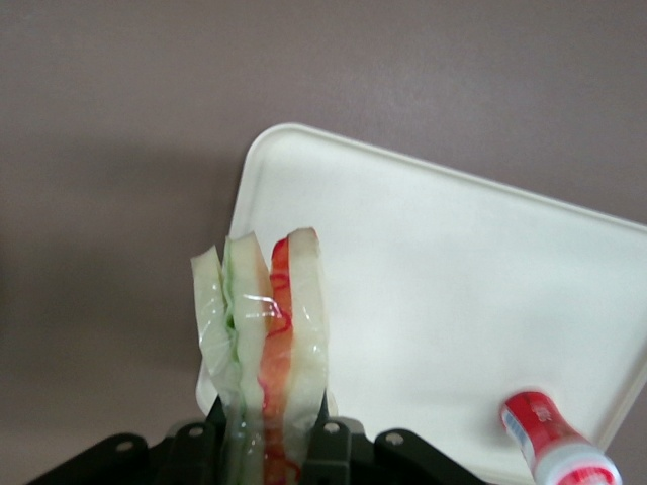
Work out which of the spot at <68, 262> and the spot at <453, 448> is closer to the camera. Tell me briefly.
The spot at <68, 262> is closer to the camera.

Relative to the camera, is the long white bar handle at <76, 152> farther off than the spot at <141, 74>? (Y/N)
I don't see a long white bar handle.

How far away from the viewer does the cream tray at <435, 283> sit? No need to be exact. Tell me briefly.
Somewhere near 328 mm.

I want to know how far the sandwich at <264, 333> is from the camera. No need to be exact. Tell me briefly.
141 mm or so.

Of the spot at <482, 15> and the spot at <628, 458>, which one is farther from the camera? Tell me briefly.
It's the spot at <628, 458>.

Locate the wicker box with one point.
I don't see any wicker box in this image.

